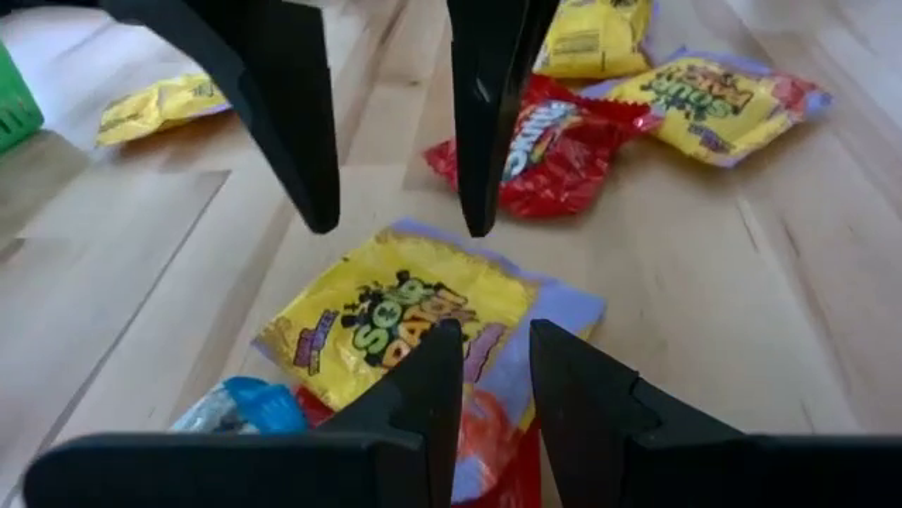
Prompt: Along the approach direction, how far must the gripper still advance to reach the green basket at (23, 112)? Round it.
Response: Around 7 in to go.

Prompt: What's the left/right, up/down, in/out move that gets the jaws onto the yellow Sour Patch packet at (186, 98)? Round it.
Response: Approximately 6 in to the left, 2 in up and 6 in forward.

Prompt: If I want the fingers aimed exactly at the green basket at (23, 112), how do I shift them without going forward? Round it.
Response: 10 in to the left and 2 in up to line up with the green basket at (23, 112).

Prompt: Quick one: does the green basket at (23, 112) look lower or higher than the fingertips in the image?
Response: In the image, the green basket at (23, 112) appears higher than the fingertips.

